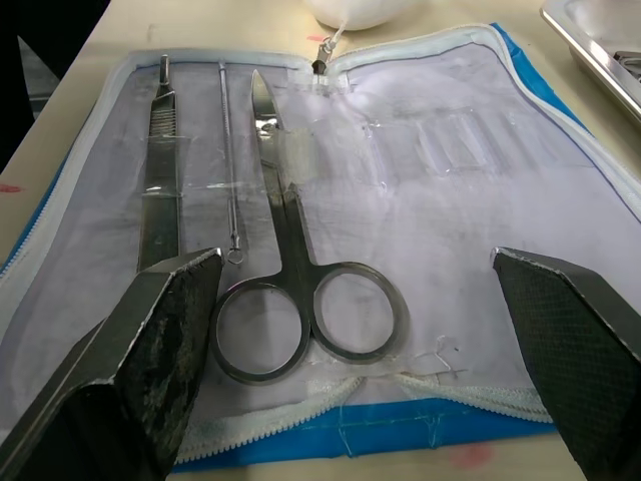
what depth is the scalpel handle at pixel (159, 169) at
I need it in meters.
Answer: 0.120 meters
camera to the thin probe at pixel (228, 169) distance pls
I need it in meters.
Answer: 0.122 meters
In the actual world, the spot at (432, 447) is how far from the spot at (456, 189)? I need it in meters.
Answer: 0.072 meters
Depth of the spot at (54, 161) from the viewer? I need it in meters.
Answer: 0.121 meters
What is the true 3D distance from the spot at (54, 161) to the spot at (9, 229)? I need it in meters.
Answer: 0.029 meters
